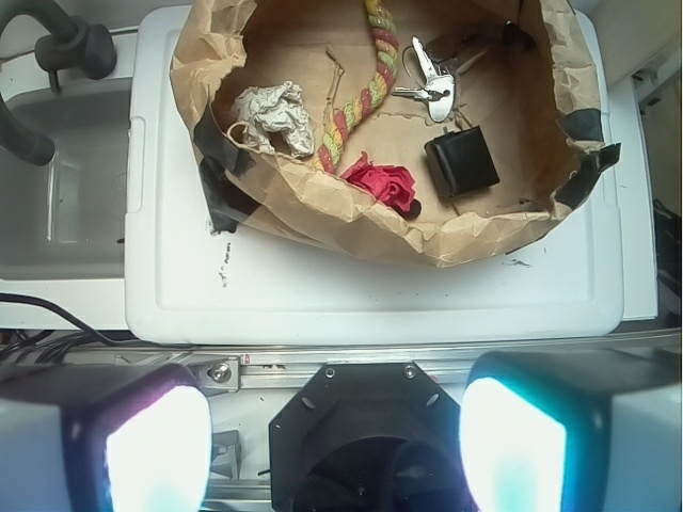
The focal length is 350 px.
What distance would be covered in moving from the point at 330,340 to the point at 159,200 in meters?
0.181

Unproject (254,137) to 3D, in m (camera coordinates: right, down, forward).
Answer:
(-0.051, -0.090, 0.252)

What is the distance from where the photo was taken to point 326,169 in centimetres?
26.9

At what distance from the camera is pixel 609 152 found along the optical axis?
18.0 cm

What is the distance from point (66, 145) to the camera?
0.974ft

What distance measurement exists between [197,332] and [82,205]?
0.151m

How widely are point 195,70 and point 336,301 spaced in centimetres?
18.5

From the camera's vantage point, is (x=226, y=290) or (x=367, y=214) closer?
(x=367, y=214)

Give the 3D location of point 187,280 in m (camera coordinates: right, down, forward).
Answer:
(-0.111, 0.015, 0.282)

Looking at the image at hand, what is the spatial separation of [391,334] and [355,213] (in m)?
0.136

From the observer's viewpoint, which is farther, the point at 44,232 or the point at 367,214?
the point at 44,232

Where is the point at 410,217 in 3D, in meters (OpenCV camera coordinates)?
(0.069, -0.036, 0.283)

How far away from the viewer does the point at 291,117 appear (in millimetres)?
262

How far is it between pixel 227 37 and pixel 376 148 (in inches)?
5.64

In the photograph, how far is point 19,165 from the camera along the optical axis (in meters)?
0.295

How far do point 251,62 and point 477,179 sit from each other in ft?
0.689

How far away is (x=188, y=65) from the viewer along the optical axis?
190 mm

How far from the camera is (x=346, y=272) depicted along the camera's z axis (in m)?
0.284

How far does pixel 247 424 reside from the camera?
0.903 ft

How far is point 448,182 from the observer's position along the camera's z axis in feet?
0.860
